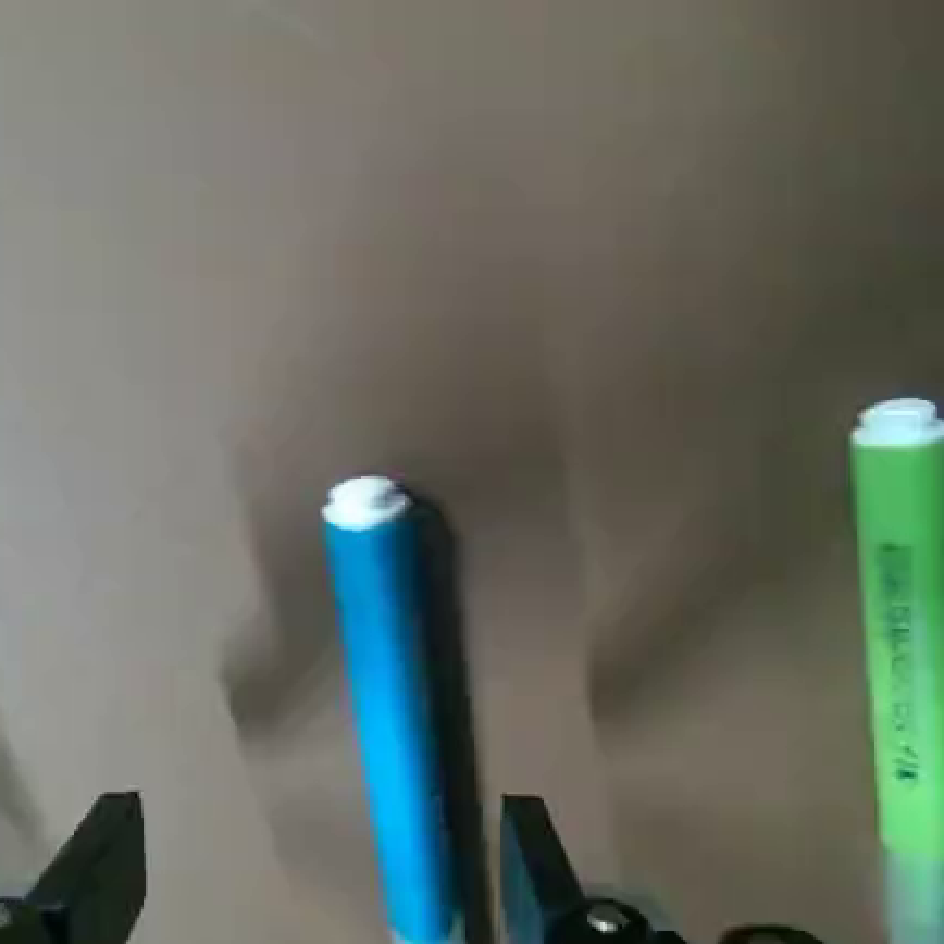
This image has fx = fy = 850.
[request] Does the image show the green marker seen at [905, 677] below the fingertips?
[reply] No.
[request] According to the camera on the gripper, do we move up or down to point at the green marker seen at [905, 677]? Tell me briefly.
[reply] Move the hand up.
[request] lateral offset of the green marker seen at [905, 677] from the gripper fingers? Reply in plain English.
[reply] For the green marker seen at [905, 677]: 11.3 centimeters to the right.
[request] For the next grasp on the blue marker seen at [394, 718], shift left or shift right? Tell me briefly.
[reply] My answer: right.
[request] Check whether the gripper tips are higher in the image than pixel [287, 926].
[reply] Yes.
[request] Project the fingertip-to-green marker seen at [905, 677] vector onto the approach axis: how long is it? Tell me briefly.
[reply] 1.1 centimeters more.
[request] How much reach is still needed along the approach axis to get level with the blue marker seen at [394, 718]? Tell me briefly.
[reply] 0.7 centimeters along the approach axis.
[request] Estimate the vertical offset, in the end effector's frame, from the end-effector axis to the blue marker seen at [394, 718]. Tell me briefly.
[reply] Target offset 1.7 centimeters up.
